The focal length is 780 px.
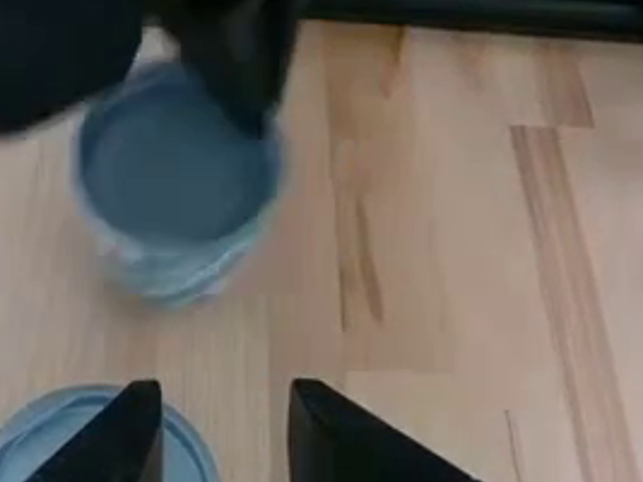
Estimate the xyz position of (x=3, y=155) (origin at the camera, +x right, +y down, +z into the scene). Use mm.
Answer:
(-132, -36, 308)

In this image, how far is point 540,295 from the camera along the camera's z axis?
0.386 meters

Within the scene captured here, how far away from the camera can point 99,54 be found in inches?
5.43

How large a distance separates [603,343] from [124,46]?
11.62 inches

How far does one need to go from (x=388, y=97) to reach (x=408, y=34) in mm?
50

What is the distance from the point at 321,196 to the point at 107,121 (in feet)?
0.538

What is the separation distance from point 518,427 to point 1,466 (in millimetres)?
225

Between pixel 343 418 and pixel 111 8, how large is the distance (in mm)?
87

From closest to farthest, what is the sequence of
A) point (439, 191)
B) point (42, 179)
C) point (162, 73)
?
point (162, 73) < point (42, 179) < point (439, 191)

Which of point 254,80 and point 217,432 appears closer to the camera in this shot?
point 254,80

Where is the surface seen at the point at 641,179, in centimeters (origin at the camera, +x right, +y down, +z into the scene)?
(15.7, -3.0, 43.8)

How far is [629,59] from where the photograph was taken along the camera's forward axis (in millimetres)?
487

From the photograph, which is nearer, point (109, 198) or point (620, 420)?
point (109, 198)

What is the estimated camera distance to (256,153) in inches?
9.75

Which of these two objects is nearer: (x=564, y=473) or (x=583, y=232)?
(x=564, y=473)

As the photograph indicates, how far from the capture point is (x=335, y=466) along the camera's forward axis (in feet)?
0.279

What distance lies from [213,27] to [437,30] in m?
0.290

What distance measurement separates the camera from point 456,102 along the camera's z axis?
440 millimetres

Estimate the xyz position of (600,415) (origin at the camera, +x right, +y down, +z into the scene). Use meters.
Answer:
(0.114, 0.074, 0.359)

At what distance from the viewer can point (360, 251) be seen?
1.232ft

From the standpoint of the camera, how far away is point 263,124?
24.4cm

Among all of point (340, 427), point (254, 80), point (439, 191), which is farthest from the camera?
point (439, 191)

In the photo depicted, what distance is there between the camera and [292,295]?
0.355m
